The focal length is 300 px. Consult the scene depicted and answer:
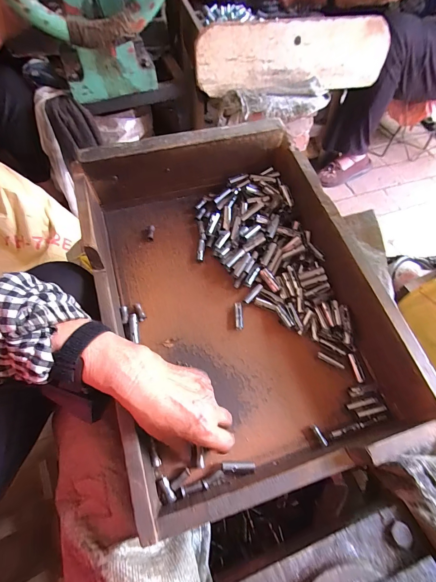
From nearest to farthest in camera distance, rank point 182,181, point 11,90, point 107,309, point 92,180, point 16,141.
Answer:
point 107,309 → point 92,180 → point 182,181 → point 11,90 → point 16,141

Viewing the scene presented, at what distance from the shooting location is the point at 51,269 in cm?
38.3

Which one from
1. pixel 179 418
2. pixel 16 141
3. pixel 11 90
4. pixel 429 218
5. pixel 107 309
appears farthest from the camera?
pixel 429 218

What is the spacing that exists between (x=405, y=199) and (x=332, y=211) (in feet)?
3.101

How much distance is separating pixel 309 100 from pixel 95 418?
2.956ft

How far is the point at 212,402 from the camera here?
1.026 ft

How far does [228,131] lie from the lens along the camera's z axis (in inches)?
16.88

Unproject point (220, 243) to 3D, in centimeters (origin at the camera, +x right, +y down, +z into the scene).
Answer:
(0.4, -7.2, 45.0)

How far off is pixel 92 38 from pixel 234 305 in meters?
0.624

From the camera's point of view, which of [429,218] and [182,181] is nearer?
[182,181]

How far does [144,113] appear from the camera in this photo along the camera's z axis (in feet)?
2.922

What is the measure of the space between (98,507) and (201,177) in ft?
1.516

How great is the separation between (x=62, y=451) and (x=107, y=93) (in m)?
0.784

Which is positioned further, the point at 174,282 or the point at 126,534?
the point at 174,282

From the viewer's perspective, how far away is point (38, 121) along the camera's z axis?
0.732 metres

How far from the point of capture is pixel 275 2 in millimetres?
949

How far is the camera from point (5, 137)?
31.72 inches

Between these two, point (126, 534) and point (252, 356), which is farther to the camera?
point (252, 356)

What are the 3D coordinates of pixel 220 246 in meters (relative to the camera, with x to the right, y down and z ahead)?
(0.004, -0.067, 0.450)

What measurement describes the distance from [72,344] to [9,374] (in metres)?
0.074

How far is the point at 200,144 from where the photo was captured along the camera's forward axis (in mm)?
424

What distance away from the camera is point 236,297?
0.434 metres

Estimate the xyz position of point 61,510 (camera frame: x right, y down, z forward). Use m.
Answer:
(-0.174, 0.244, 0.328)
